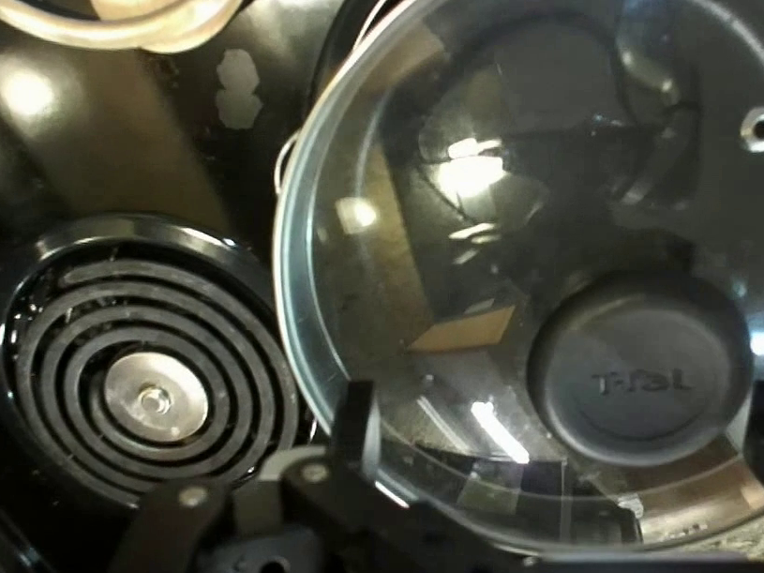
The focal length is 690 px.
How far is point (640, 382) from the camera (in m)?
0.165
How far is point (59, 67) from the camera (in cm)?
29.4
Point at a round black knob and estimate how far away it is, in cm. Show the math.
Position in the image: (641, 370)
Edges: (530, 369), (750, 373)
Size in pixels = sqrt((750 - 530)^2 + (373 - 369)^2) = 220 px
Actual size: about 5.1 cm
Depth = focal length * actual size / size in pixels = 690 * 5.1 / 220 = 16.0 cm
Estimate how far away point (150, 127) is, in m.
0.303
